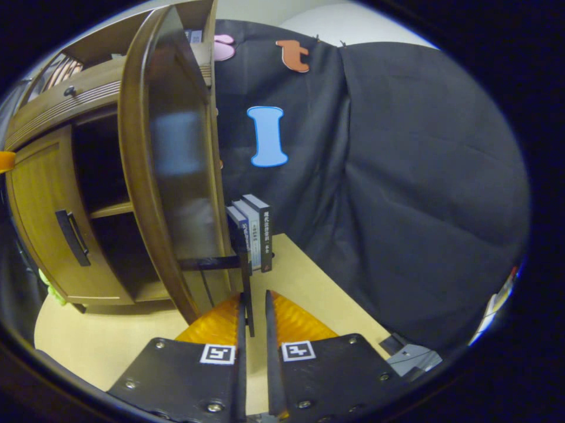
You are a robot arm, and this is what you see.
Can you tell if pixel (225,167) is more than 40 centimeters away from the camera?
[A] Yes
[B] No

[A]

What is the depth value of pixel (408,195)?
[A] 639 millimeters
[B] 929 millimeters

[A]

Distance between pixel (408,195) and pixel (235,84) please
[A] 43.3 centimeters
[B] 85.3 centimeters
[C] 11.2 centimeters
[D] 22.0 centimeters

[B]

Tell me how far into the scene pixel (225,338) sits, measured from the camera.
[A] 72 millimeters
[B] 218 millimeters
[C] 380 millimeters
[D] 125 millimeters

[A]

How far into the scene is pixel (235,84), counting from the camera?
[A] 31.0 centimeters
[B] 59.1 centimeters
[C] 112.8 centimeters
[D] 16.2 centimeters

[B]

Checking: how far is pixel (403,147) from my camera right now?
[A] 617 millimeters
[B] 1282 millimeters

[A]

